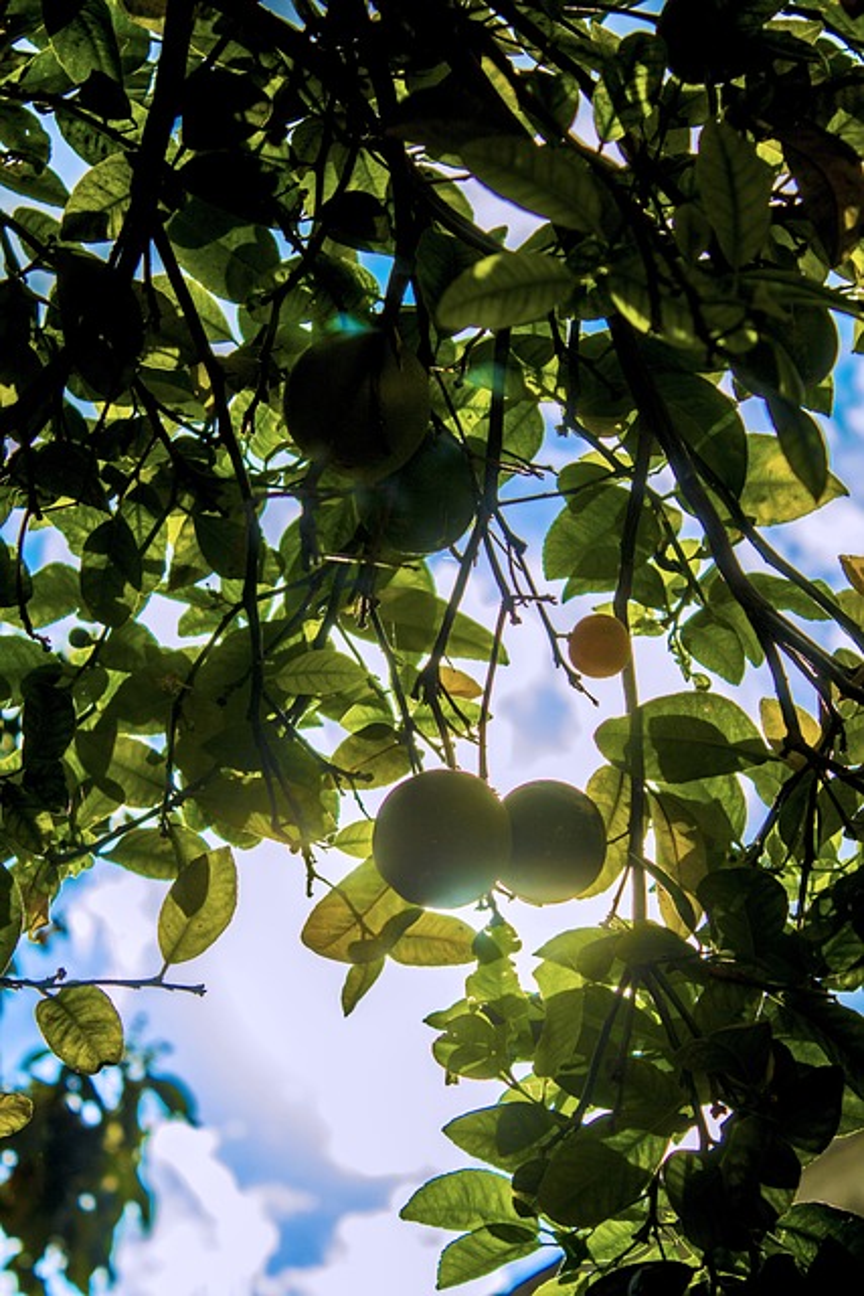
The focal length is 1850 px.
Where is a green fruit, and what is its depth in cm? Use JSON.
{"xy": [359, 403], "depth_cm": 97.1}
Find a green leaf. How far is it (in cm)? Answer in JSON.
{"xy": [684, 738], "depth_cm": 96.0}
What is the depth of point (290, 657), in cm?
107.5
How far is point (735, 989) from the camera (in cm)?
94.5
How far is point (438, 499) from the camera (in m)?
1.070
